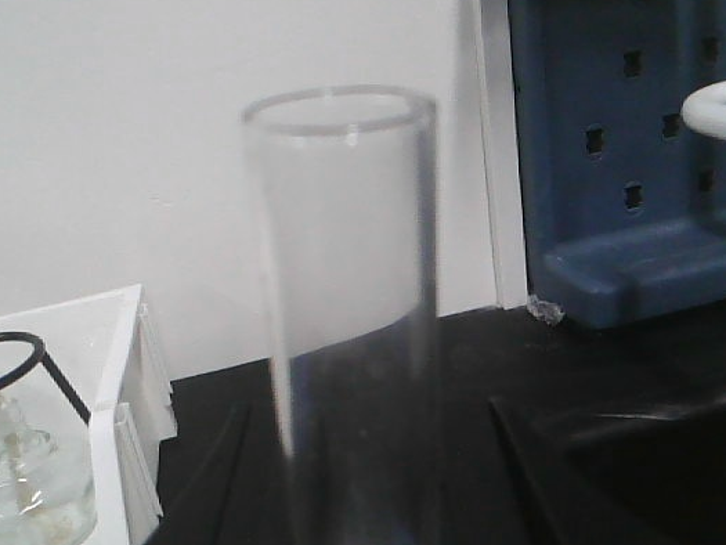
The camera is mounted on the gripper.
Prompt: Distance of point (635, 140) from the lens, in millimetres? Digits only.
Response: 575

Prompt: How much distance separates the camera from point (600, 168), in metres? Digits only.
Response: 0.576

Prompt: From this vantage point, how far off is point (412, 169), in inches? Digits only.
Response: 3.4

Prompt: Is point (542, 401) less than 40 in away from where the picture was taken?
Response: yes

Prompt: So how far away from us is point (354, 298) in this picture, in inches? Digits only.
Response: 3.4

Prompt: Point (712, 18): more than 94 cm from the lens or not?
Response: no

